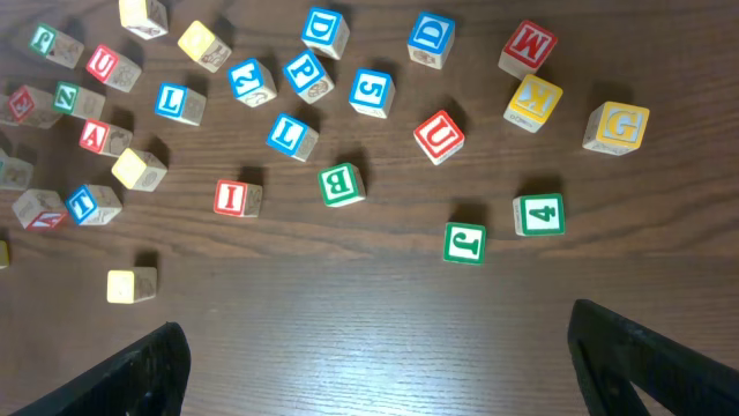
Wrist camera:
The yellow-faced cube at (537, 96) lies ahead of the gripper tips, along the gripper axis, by 22 cm.
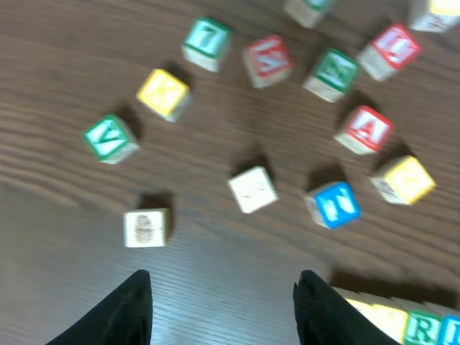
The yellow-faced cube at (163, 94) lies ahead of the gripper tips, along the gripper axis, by 20 cm.
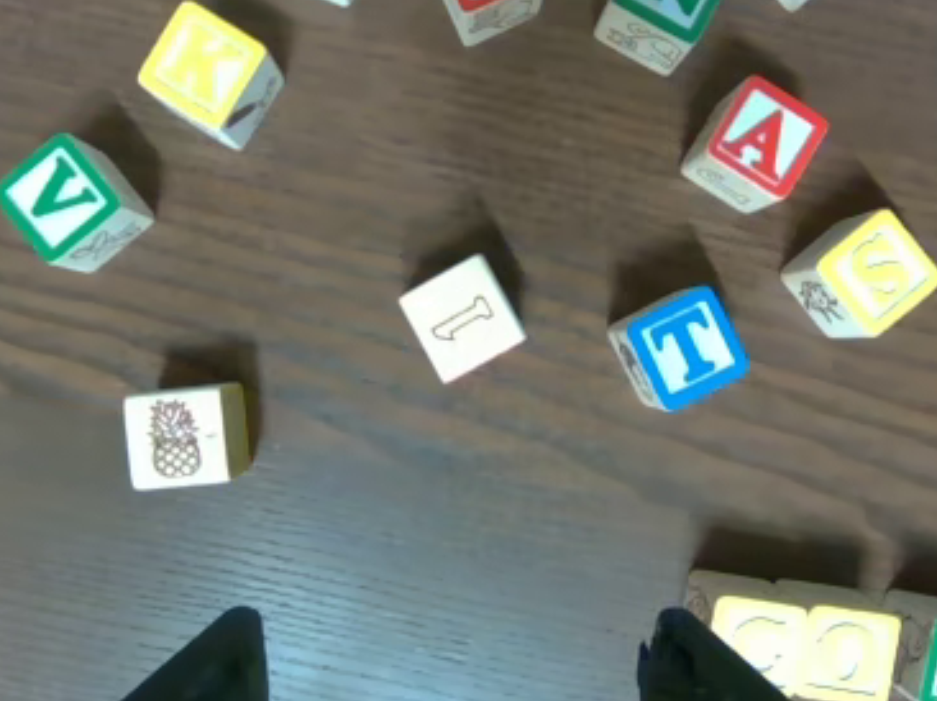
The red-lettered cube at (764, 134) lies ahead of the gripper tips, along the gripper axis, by 19 cm.
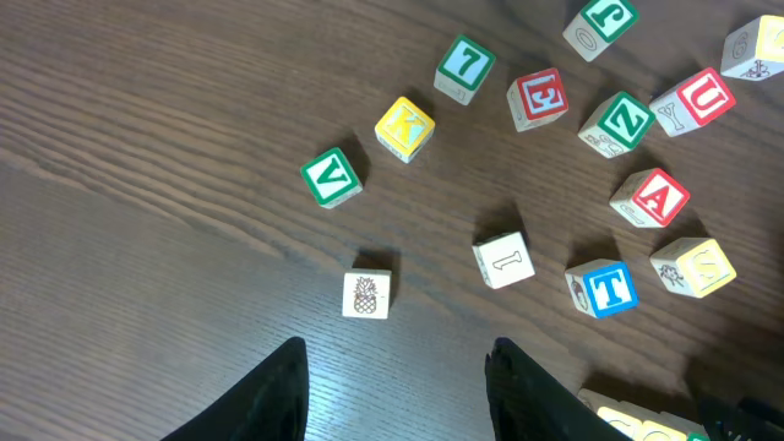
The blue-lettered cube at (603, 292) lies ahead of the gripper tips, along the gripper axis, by 14 cm.
